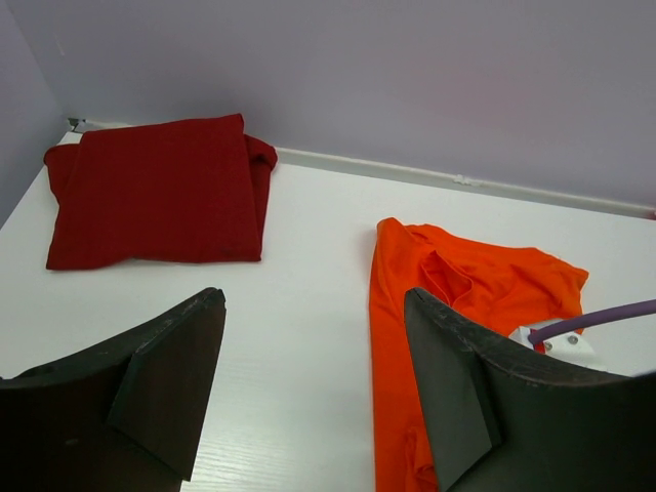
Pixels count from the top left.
Prompt: Find the distance between the cloth near 169,192 and the camera. [centimeters] Digits only.
Response: 49.9

Prompt: Find the distance between the orange t-shirt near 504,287 and the camera. [centimeters] Digits only.
Response: 50.6

Prompt: The cloth near 169,192 — left of the gripper or not?
Response: Yes.

Prompt: Should the TCP slide left or right to align with the orange t-shirt?
Response: right

